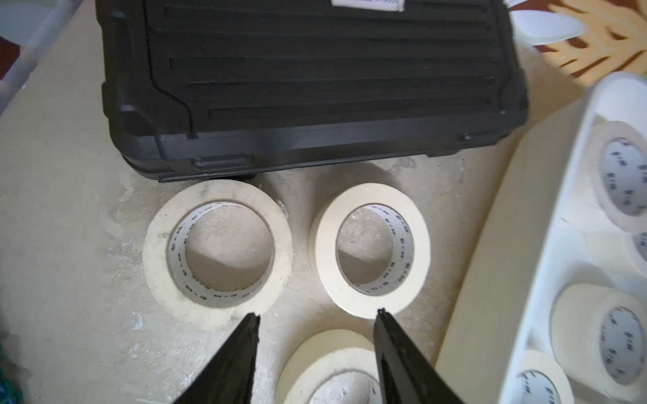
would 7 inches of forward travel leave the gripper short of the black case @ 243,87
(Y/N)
N
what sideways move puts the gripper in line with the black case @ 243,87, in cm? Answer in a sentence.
To line the gripper up with the black case @ 243,87, it needs to move 5.5 centimetres to the left.
